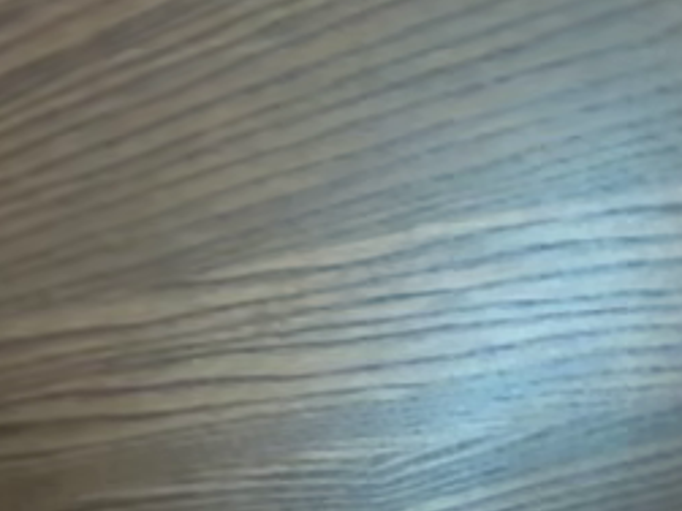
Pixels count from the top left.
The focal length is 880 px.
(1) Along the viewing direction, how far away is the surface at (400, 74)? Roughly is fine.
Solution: 0.31 metres
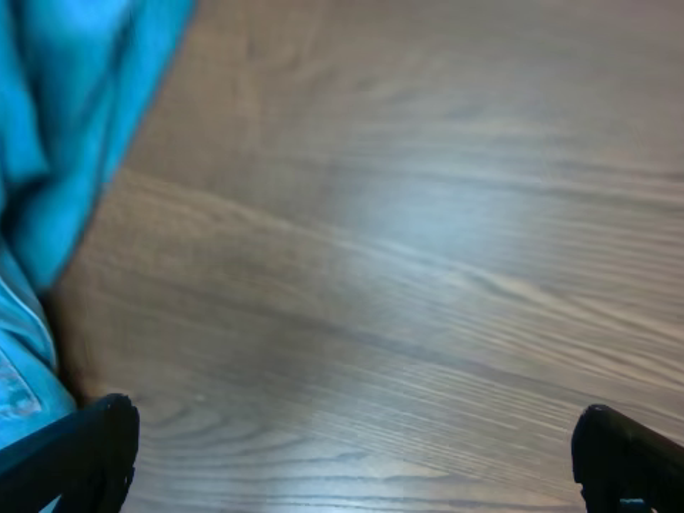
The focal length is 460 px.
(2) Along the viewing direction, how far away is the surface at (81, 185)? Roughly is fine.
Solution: 0.34 metres
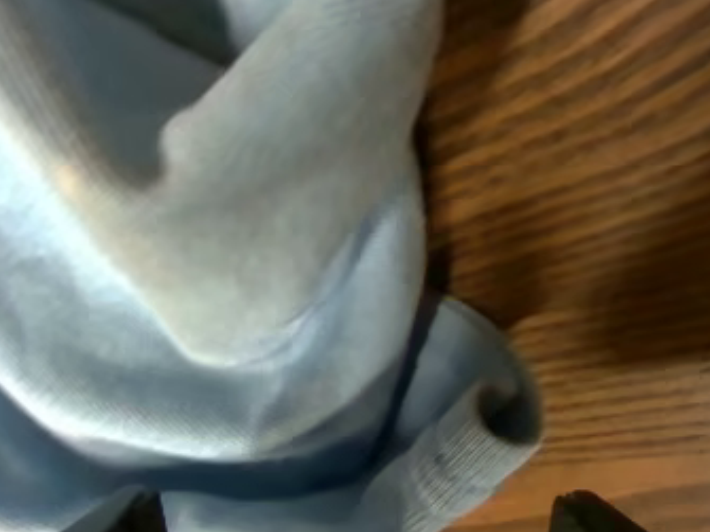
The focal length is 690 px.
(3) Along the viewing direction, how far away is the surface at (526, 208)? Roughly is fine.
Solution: 0.10 metres
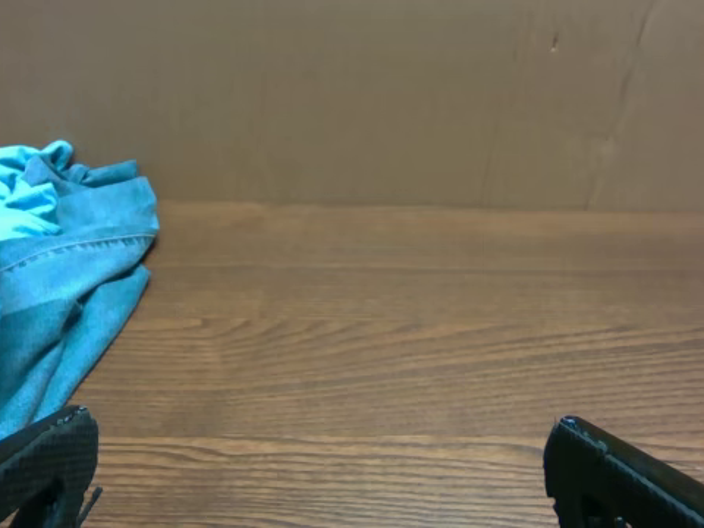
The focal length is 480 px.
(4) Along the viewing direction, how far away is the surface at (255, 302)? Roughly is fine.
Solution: 0.41 metres
